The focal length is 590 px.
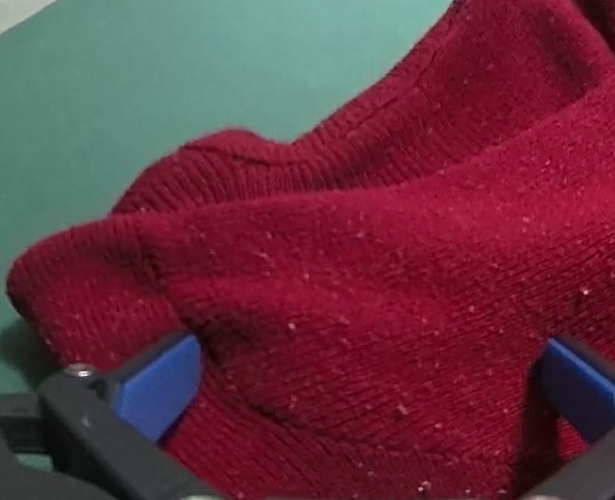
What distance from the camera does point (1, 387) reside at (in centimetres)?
18.2

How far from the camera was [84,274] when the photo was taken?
0.524 feet

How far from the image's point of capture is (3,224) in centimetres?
22.3

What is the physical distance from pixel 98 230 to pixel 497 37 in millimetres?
165

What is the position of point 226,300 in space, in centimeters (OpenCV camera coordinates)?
(-2.0, 1.3, 14.6)

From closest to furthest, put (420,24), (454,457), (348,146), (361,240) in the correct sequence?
(454,457) → (361,240) → (348,146) → (420,24)

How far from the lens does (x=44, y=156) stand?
240mm

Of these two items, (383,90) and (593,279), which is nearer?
(593,279)

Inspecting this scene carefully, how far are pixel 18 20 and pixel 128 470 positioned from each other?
1.085 feet

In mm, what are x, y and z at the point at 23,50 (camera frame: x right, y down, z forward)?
(-163, -106, 288)

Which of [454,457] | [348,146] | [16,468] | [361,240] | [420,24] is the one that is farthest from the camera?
[420,24]

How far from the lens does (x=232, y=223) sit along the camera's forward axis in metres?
0.159

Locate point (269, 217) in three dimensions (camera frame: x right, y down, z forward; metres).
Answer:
(-0.010, -0.009, 0.158)

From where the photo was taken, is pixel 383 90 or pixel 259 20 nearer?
pixel 383 90

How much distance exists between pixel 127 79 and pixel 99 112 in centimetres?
2.3

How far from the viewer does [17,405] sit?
94 millimetres

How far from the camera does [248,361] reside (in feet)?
0.463

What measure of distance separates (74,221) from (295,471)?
138mm

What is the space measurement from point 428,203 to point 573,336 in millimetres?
54

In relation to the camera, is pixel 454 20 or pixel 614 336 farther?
pixel 454 20

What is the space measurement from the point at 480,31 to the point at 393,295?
0.130 m

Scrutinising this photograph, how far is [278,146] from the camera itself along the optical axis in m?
0.210

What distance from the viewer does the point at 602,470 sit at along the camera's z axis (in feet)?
0.226
